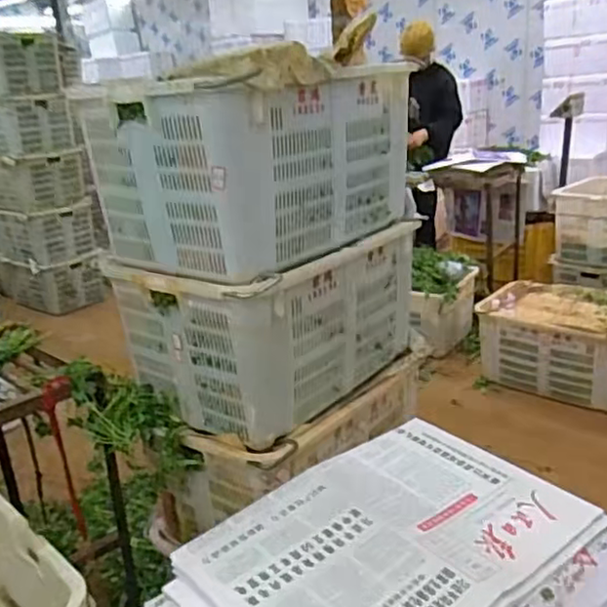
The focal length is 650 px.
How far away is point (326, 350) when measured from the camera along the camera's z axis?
1388mm

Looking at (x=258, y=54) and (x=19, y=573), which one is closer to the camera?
(x=258, y=54)

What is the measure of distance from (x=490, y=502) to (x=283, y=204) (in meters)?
0.687

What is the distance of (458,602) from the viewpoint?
600mm

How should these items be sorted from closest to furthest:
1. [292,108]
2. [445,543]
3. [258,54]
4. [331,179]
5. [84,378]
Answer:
[445,543] → [258,54] → [292,108] → [331,179] → [84,378]

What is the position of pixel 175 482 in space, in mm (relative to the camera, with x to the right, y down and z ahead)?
(-277, 387, 1401)

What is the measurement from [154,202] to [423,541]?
82.2 centimetres

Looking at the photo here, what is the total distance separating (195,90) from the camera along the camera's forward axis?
1039mm

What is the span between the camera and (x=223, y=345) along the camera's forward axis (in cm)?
125.1

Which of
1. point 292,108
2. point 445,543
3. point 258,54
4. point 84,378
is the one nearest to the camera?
point 445,543

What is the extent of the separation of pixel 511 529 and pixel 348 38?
942mm

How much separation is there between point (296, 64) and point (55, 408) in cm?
91.9

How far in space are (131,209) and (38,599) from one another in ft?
2.489

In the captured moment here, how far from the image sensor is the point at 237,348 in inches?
47.71

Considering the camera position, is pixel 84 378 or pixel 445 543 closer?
pixel 445 543

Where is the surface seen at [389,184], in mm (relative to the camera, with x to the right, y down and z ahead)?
(203, -279, 1526)

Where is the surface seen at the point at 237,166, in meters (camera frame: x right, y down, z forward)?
(-0.112, -0.233, 1.103)

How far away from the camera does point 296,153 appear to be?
1.221 metres

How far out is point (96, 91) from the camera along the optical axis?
1208 mm

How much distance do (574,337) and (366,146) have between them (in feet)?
5.687

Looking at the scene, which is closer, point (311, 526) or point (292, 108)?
point (311, 526)

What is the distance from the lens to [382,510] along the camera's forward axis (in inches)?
28.27

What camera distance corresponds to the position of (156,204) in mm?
1235
